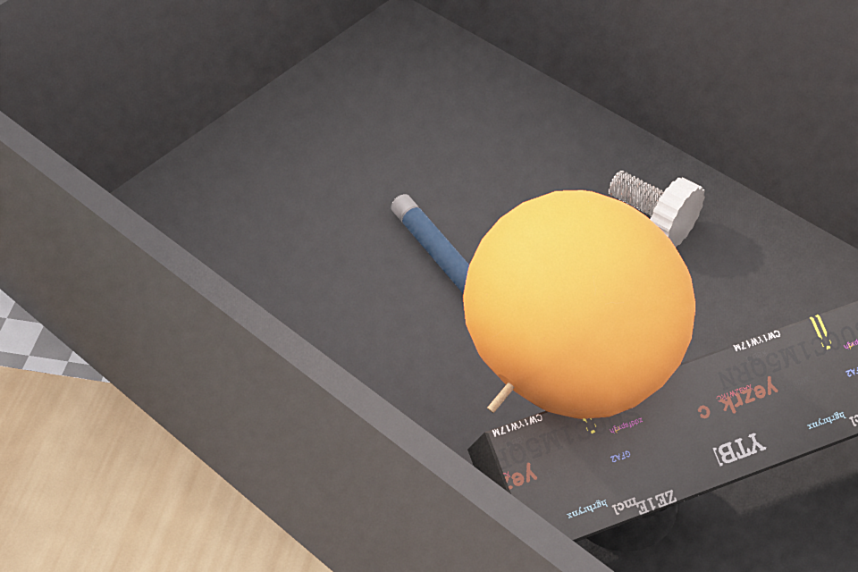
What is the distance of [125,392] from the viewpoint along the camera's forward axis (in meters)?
0.55

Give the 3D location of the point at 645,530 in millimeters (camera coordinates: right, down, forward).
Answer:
(75, 85, 487)

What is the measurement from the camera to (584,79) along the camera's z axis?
0.65 metres

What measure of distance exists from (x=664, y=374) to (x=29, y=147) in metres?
0.22

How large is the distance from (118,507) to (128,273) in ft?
0.34

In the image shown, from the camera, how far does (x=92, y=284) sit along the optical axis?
49.8 cm

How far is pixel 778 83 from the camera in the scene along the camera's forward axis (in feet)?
1.84

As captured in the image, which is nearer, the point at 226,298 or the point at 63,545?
the point at 226,298

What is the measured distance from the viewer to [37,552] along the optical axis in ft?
1.67

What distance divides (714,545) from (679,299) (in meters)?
0.12

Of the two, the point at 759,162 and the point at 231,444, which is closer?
the point at 231,444

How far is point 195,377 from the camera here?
0.48 m

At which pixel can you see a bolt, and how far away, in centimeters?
[661, 206], 57.1 centimeters

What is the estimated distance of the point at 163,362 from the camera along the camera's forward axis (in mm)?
494

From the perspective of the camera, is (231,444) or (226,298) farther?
(231,444)

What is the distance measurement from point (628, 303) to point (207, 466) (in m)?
0.20

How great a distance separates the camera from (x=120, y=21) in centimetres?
57.3

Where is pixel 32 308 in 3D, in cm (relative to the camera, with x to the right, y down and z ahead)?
(-16.2, 0.9, 57.4)
